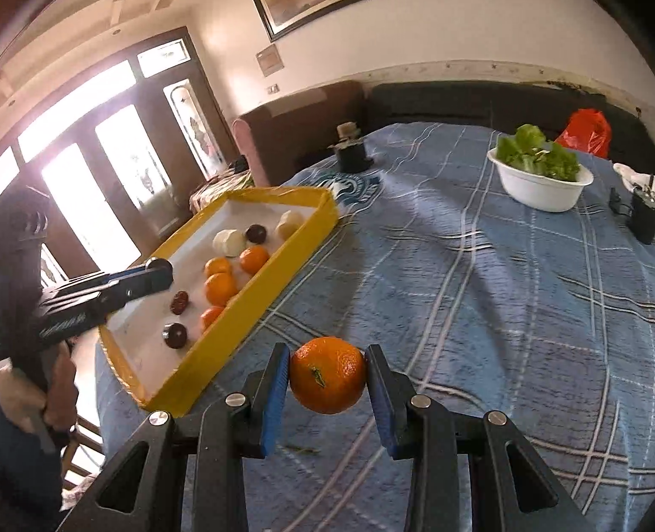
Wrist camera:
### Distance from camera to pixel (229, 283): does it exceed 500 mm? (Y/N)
N

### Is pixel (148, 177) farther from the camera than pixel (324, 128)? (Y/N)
Y

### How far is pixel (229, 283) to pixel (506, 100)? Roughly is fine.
1518 mm

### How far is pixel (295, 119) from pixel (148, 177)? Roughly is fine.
2171 mm

